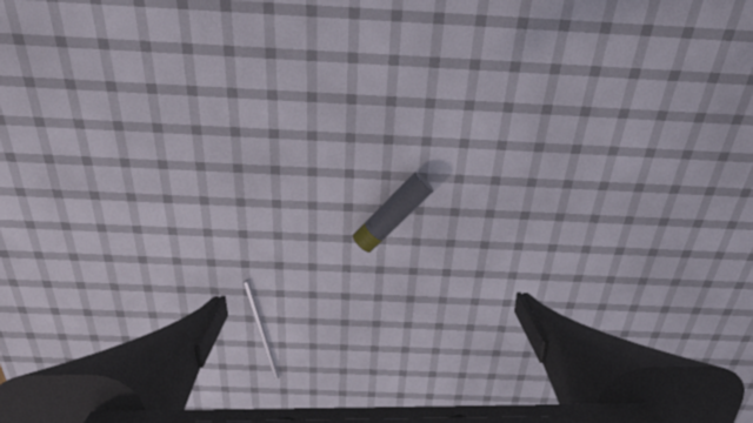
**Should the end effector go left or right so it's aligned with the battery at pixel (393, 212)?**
Right for the battery at pixel (393, 212).

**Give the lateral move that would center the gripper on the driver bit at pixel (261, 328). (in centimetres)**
Just about 6.8 centimetres to the left.

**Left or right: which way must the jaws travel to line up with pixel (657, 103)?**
Looks like right.

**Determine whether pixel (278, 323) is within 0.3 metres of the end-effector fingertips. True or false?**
true

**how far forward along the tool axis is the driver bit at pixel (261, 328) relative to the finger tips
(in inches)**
Looks like 4.4 inches.

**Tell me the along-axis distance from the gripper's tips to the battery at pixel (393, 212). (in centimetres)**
9.7 centimetres forward.

